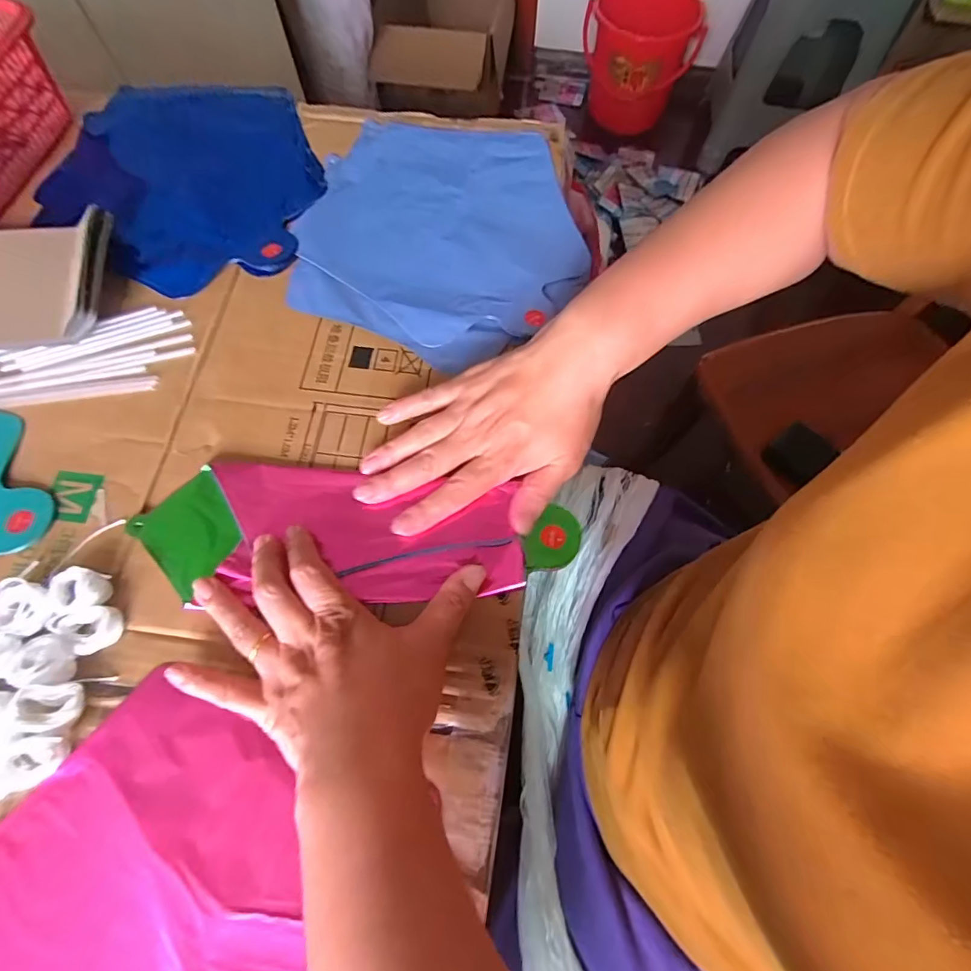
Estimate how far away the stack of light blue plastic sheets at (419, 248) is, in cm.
39.7
